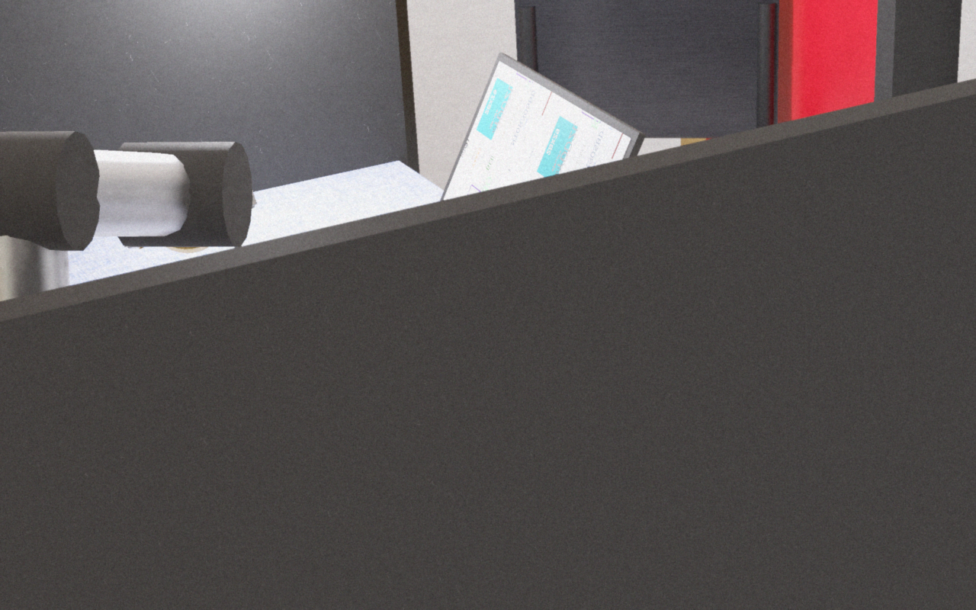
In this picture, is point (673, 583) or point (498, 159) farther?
point (498, 159)

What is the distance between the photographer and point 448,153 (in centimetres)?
468.7

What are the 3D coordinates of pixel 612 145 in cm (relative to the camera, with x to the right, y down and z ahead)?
(11.8, -15.2, 167.0)

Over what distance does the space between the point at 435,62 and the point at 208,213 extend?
4.132 meters

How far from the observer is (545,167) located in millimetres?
1767

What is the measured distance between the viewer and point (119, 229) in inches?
53.11

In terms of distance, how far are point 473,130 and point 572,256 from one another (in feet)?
3.751

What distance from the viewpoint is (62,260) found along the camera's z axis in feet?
4.176

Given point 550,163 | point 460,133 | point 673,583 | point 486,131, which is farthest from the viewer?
point 460,133

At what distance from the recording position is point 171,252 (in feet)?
6.333

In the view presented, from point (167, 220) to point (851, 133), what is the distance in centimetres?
69.9

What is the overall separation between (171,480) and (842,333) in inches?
13.64

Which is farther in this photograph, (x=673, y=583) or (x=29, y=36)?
(x=29, y=36)

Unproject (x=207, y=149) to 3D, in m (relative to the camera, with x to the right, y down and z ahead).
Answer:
(-0.226, -0.125, 1.419)

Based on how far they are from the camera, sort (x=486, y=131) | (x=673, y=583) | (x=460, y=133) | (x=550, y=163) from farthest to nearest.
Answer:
(x=460, y=133), (x=486, y=131), (x=550, y=163), (x=673, y=583)

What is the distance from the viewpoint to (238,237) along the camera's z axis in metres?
1.444

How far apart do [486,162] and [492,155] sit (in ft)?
0.036

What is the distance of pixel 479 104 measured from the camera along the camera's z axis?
1919mm

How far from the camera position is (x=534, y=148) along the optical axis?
70.68 inches

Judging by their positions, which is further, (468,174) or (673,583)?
(468,174)

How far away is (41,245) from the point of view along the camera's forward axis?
1255mm

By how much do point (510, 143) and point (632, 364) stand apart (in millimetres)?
1035

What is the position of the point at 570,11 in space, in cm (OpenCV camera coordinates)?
(13.2, -46.9, 281.8)
